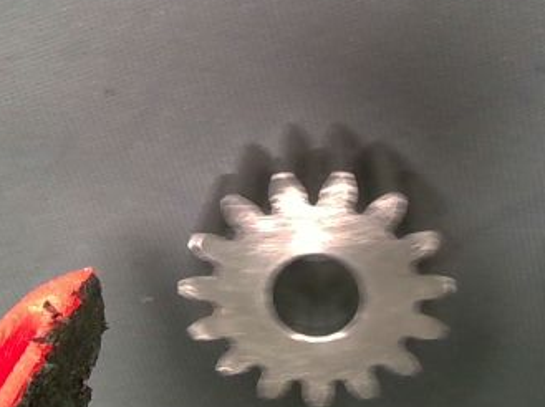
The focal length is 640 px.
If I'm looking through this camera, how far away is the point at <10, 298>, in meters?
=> 0.132 m
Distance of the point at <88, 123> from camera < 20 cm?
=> yep
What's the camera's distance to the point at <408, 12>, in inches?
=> 4.1 in
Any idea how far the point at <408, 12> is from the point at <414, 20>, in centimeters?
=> 0.2 cm
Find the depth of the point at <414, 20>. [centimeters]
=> 10.6 cm
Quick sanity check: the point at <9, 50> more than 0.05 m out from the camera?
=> yep
